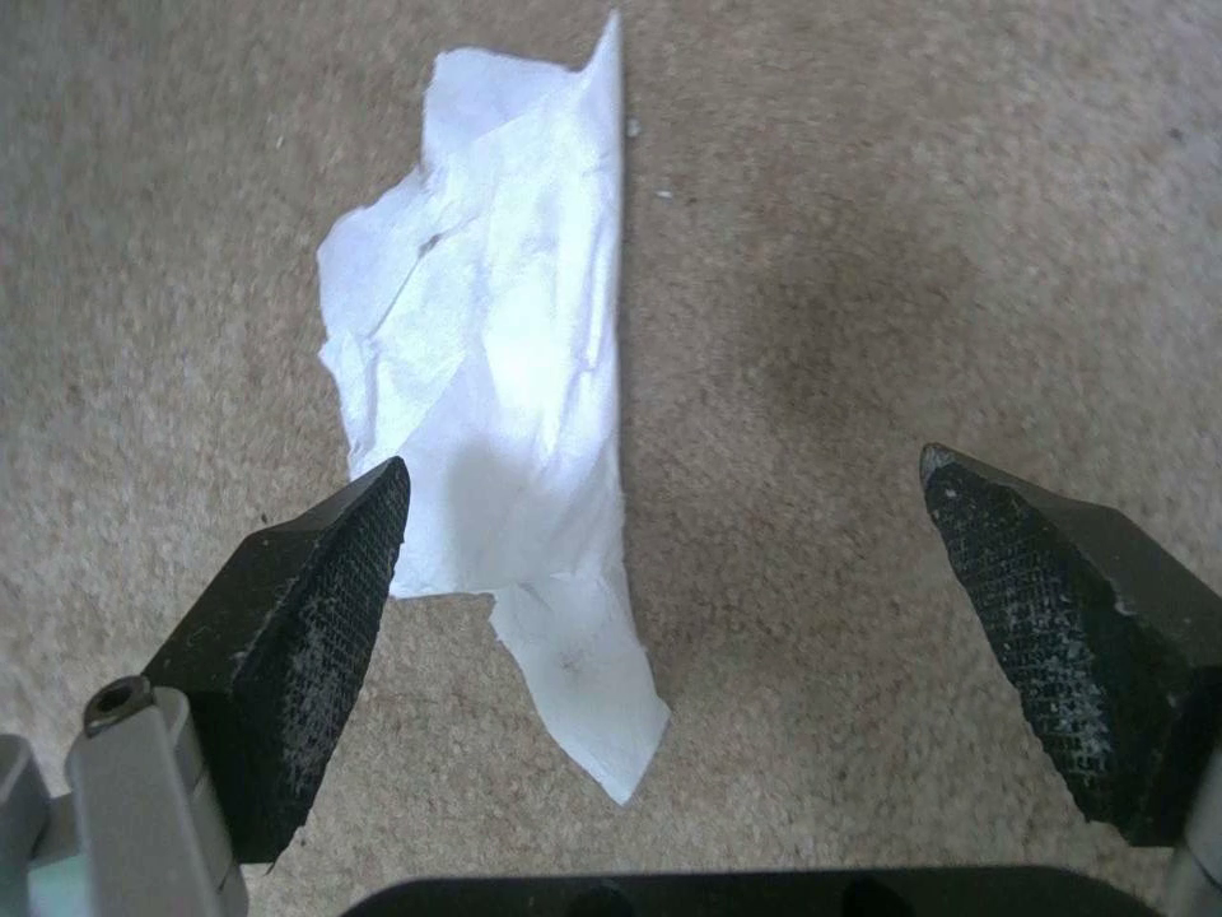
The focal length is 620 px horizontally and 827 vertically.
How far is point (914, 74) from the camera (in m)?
0.155
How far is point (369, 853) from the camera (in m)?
0.168
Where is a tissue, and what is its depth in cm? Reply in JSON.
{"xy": [503, 371], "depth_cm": 15.4}
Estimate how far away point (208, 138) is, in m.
0.164
